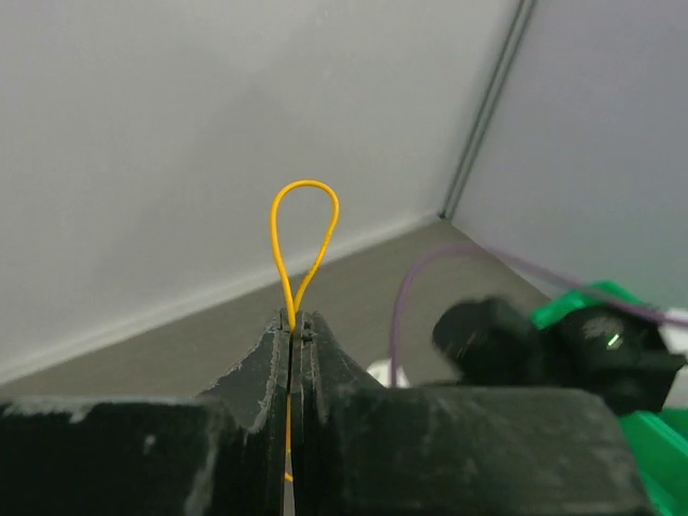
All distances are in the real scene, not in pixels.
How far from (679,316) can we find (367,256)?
0.65m

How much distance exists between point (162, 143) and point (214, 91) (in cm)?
10.0

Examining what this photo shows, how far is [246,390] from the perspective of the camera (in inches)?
3.20

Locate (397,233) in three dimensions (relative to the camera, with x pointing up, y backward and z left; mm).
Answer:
(56, -1084, -120)

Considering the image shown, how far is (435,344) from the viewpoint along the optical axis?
1.336 feet

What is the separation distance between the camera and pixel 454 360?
0.38 metres

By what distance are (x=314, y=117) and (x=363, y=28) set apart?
15.2 centimetres

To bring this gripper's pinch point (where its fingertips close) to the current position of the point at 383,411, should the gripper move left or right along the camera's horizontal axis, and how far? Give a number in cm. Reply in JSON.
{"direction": "right", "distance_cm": 1.9}

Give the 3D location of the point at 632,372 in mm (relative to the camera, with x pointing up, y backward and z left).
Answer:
(-83, -354, -209)

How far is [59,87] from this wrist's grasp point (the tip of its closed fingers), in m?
0.51

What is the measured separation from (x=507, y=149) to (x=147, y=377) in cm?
84.2

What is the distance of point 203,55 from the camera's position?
0.58 m

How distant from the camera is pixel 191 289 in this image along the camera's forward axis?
814mm

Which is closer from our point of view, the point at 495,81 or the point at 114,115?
the point at 114,115

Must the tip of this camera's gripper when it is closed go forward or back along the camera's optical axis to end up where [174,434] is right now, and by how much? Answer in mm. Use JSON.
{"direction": "back", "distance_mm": 115}

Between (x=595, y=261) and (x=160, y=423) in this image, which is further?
(x=595, y=261)

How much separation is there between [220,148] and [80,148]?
0.20 meters

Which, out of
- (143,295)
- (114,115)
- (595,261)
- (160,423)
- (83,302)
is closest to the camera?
(160,423)

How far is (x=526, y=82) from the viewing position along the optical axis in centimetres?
95.1

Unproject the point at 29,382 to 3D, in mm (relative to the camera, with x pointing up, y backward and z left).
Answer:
(-185, -651, 469)

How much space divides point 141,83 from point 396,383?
57.6cm

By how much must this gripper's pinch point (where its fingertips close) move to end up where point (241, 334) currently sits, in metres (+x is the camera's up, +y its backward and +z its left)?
(-0.113, -0.640, 0.162)

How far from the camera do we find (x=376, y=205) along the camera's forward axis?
1010 mm

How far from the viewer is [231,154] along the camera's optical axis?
2.292 ft

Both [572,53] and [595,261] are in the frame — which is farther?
[595,261]

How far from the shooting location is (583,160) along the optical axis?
91.5 cm

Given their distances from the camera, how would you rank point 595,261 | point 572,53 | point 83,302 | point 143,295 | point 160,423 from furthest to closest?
point 595,261
point 572,53
point 143,295
point 83,302
point 160,423
